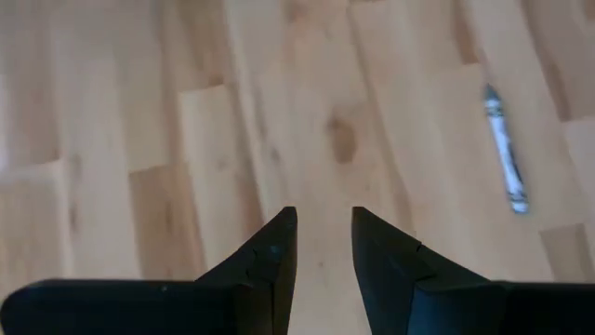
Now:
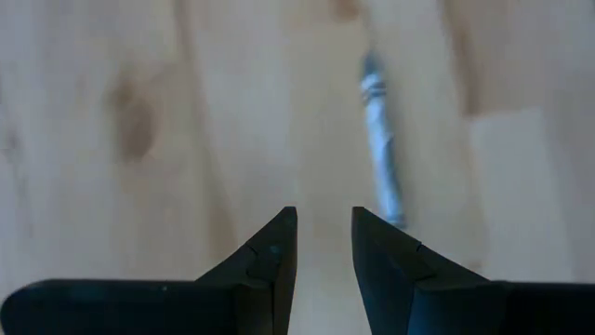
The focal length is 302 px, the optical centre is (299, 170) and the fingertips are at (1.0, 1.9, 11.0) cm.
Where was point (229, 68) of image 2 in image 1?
[397, 102]
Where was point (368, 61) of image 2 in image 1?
[487, 90]
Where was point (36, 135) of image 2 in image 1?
[287, 150]
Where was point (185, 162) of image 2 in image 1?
[376, 166]
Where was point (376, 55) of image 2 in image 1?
[492, 85]
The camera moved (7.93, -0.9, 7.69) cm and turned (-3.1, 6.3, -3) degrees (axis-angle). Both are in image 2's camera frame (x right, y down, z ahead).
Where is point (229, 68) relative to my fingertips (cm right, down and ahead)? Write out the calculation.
In image 1: (397, 102)
Lens distortion: small
With the camera's turn undone = (397, 102) rotated by (3.1, -6.3, 3) degrees = (366, 91)
Shift in x = 366 - 229 = 137 px
Pixels from centre = 366 - 299 = 67 px
Depth = (focal length · move right - pixels from centre · move ahead) / shift = (302 · 7.93 - 67 · 7.69) / 137 = (2394.86 - 515.23) / 137 = 1879.63 / 137 = 13.7 cm
Right of the camera = (x - centre x) · depth / focal length = (229 - 299) · 13.7 / 302 = -3.2 cm
Down from the camera = (y - centre y) · depth / focal length = (68 - 170) · 13.7 / 302 = -4.6 cm
From the fingertips = (right, down, depth) - fingertips = (-3.2, -4.6, 13.7) - (1.0, 1.9, 11.0) = (-4.2, -6.5, 2.7) cm
Would the fingertips close on that exact spot? no
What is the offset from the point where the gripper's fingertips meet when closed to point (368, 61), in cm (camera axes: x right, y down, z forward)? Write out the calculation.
In image 1: (487, 90)
Lens distortion: small
With the camera's turn undone = (487, 90) rotated by (3.1, -6.3, 3) degrees = (450, 86)
Shift in x = 450 - 368 = 82 px
Pixels from centre = 450 - 299 = 151 px
Depth = (focal length · move right - pixels from centre · move ahead) / shift = (302 · 7.93 - 151 · 7.69) / 82 = (2394.86 - 1161.19) / 82 = 1233.67 / 82 = 15.0 cm
Right of the camera = (x - centre x) · depth / focal length = (368 - 299) · 15.0 / 302 = 3.4 cm
Down from the camera = (y - centre y) · depth / focal length = (61 - 170) · 15.0 / 302 = -5.4 cm
From the fingertips = (right, down, depth) - fingertips = (3.4, -5.4, 15.0) - (1.0, 1.9, 11.0) = (2.4, -7.3, 4.0) cm
Would the fingertips close on that exact spot? no
